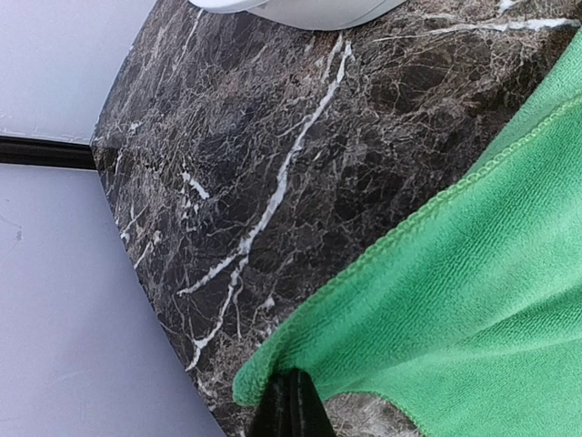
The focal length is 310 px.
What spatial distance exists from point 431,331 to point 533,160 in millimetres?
84

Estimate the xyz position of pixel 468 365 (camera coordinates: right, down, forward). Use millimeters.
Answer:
(86, 68, 116)

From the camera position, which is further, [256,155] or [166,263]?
[166,263]

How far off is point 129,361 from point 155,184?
178mm

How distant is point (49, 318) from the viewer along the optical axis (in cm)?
24.0

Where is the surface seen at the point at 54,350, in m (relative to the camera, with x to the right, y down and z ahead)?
(-0.216, 0.124, 0.220)

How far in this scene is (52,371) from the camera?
205 mm

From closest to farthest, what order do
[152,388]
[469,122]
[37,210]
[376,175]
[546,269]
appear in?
1. [546,269]
2. [469,122]
3. [376,175]
4. [152,388]
5. [37,210]

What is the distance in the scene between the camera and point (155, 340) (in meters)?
0.296

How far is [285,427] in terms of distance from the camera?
0.064 meters

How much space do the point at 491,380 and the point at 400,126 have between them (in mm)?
132

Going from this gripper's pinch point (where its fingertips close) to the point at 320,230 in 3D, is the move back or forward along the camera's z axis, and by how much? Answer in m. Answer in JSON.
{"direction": "forward", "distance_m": 0.078}

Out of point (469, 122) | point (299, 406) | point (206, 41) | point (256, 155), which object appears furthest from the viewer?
point (206, 41)

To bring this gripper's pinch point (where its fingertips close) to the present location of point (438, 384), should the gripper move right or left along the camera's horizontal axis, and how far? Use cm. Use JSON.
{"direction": "right", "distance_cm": 7.4}

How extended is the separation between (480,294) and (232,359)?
0.173m

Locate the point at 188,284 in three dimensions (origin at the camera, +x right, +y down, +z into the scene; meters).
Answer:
(-0.076, 0.052, 0.240)

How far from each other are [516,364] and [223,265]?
18.9 cm

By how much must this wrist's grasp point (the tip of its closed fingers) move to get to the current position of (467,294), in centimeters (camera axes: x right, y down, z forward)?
(7.4, -2.3, 1.9)

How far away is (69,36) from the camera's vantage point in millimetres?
283

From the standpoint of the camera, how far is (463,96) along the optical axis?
124 mm

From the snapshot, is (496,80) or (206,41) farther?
(206,41)

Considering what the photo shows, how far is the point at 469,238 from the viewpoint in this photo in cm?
10.9

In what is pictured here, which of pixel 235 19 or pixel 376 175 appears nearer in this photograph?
pixel 376 175

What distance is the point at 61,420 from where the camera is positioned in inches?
7.05

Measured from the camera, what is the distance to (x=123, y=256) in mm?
356

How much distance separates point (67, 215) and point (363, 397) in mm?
395

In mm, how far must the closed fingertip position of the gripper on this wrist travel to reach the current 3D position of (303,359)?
10
